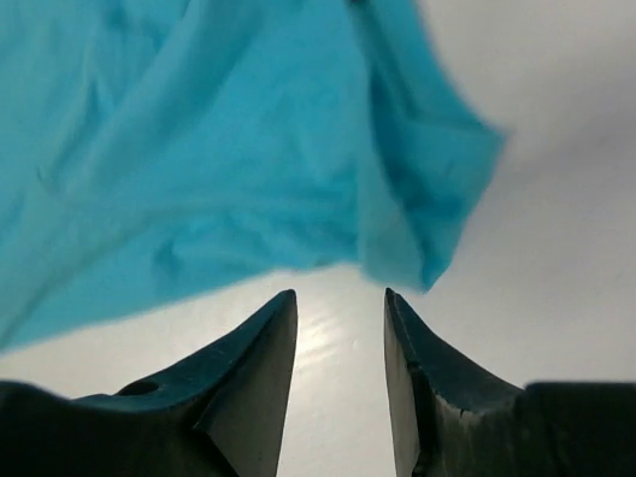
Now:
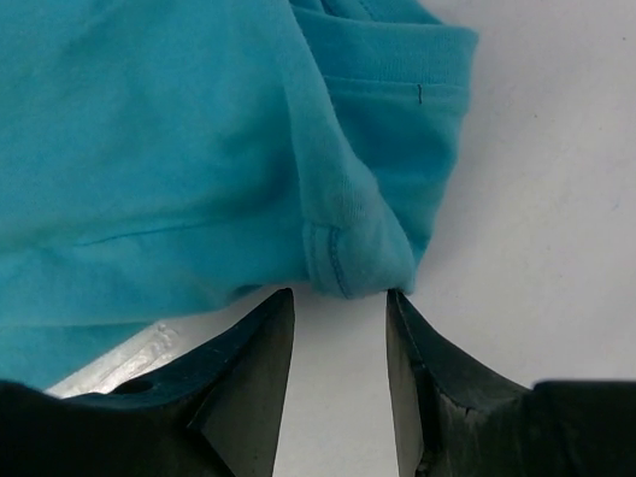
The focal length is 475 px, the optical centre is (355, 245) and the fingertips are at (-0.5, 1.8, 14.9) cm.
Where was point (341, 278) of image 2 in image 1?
[380, 273]
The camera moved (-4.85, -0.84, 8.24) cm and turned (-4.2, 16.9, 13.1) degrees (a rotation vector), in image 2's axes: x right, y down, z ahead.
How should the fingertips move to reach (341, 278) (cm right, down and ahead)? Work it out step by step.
In image 1: (380, 273)
Lens distortion: small
Without the rotation = (380, 273) rotated by (4.2, -16.9, -13.1) degrees = (241, 248)
Parallax in x = 241 - 341 = -100 px
Pixels from centre = 241 - 355 = -114 px
Depth = (focal length × move right - pixels from centre × move ahead) / parallax = (475 × (-4.85) - (-114) × 8.24) / (-100) = (-2303.75 - (-939.36)) / (-100) = -1364.39 / (-100) = 13.6 cm
Right of the camera = (x - centre x) × depth / focal length = (341 - 355) × 13.6 / 475 = -0.4 cm
Down from the camera = (y - centre y) × depth / focal length = (278 - 245) × 13.6 / 475 = 0.9 cm
Offset = (right, down, depth) - fingertips = (-0.4, 0.9, 13.6) - (-0.5, 1.8, 14.9) = (0.1, -0.9, -1.3) cm
Between the fingers? maybe
